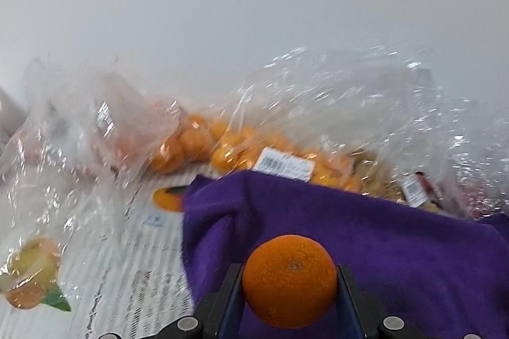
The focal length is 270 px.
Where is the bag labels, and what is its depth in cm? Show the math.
Pixel: (287, 162)
Opposite edges: (258, 158), (311, 172)
Size in pixels = √((311 - 258)² + (172 - 158)²) = 55 px
Actual size ≈ 5.8 cm
Distance = focal length × actual size / size in pixels = 270 × 5.8 / 55 = 28.5 cm
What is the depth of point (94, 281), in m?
0.153
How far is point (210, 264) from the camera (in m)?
0.158
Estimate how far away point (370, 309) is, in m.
0.085
